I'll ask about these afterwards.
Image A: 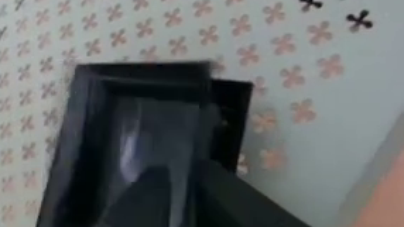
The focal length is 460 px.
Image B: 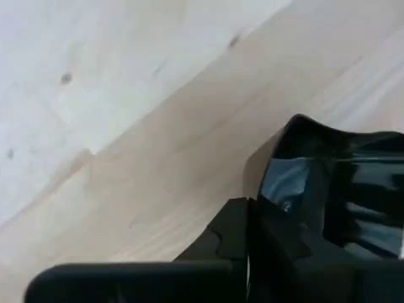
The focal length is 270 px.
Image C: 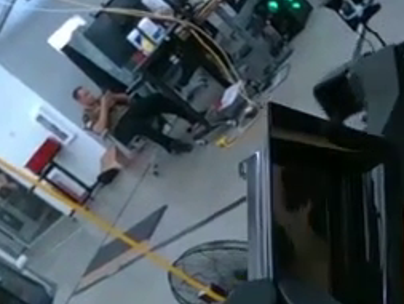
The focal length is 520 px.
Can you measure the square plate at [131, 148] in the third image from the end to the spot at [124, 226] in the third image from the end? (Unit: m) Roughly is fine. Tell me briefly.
They're about 0.05 meters apart.
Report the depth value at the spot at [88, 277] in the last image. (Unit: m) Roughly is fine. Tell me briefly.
Depth: 4.53 meters.
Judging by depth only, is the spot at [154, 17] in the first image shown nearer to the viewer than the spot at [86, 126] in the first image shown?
no
